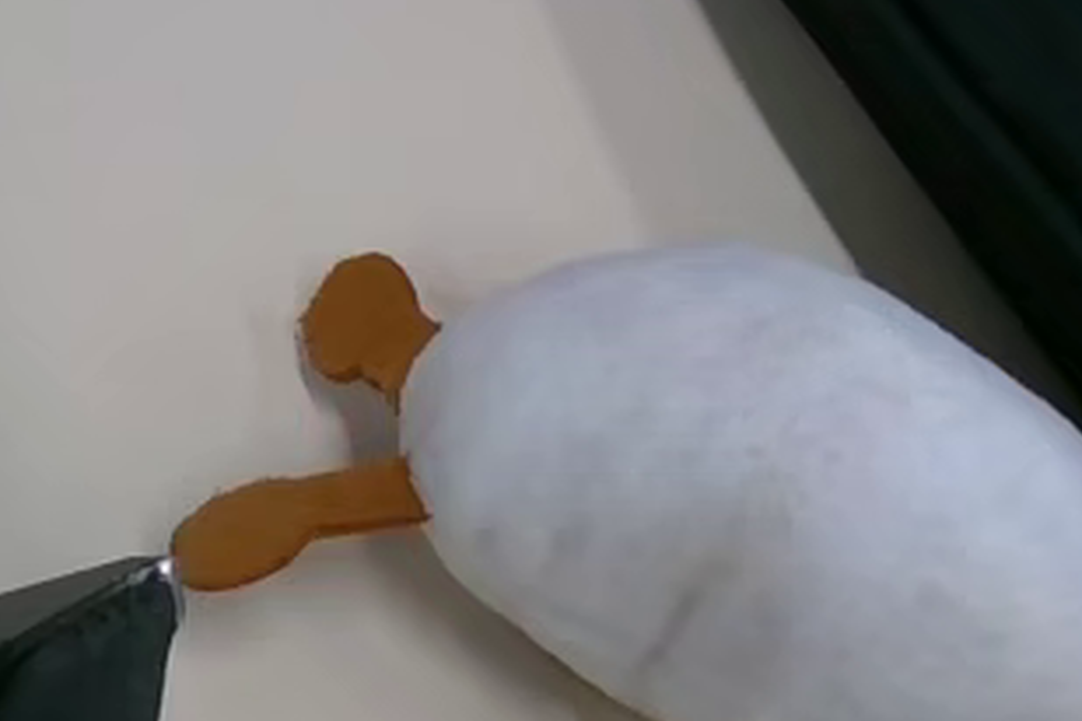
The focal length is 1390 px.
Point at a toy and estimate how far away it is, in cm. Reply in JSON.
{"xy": [765, 512], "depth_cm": 14.9}
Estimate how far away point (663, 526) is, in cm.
15.2
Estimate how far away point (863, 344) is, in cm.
15.5
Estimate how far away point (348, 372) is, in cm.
19.3
